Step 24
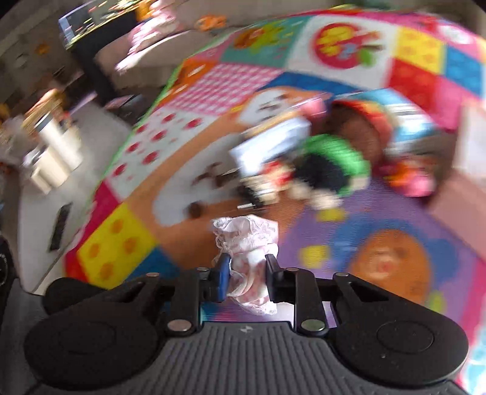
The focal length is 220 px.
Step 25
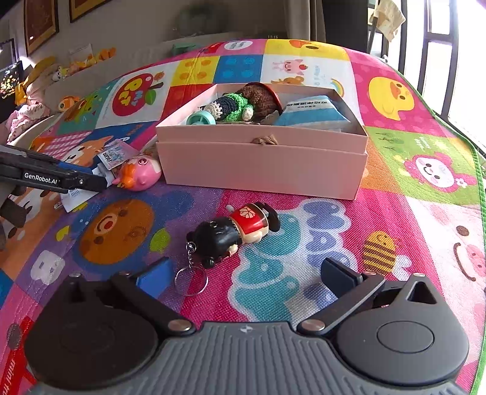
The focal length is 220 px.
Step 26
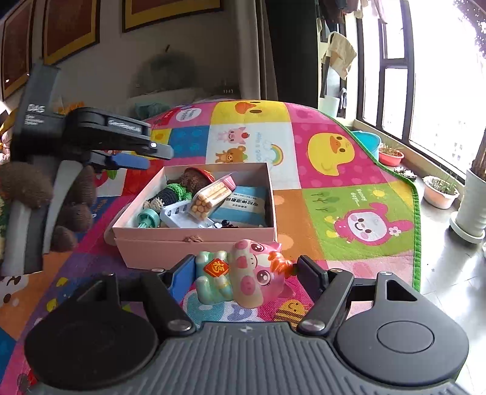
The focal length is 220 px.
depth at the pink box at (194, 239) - 235 millimeters
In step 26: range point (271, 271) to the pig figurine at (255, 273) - 9 millimeters
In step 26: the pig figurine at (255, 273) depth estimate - 117 millimeters
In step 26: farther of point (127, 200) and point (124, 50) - point (124, 50)
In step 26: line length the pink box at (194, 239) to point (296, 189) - 264 millimeters
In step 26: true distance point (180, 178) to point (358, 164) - 380 millimeters
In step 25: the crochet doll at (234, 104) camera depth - 258 millimeters
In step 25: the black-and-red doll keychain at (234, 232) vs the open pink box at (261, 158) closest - the black-and-red doll keychain
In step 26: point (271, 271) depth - 119 millimeters
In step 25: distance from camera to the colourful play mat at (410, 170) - 251 millimeters
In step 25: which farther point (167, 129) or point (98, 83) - point (98, 83)
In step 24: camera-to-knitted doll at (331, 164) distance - 190 millimeters
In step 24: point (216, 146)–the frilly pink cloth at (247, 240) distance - 193 millimeters
